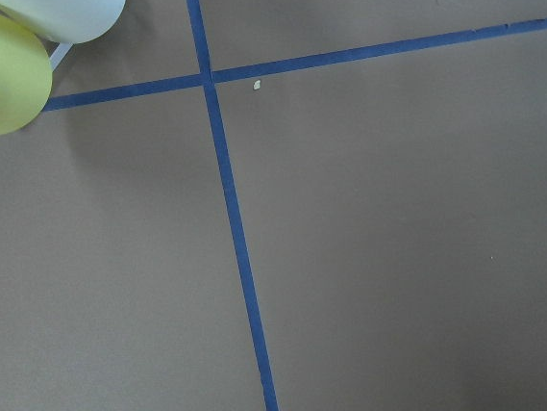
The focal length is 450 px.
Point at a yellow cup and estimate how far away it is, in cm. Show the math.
Location: (25, 71)
Endpoints: (25, 29), (25, 124)
Apparent size = 124 − 29 = 95 px
True size ≈ 5.7 cm
Depth = focal length × true size / apparent size = 450 × 5.7 / 95 = 27.0 cm
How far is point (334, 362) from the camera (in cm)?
39.3
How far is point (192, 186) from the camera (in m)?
0.374
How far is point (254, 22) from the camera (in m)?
0.374
